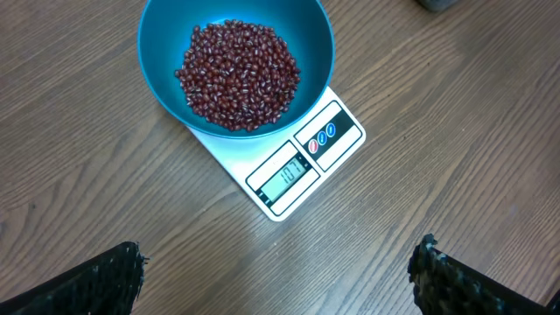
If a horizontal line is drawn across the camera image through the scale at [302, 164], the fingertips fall below it.
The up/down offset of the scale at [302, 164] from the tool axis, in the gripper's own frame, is 75 millimeters down.
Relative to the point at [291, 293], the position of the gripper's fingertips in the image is higher.
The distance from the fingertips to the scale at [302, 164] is 226 millimeters.
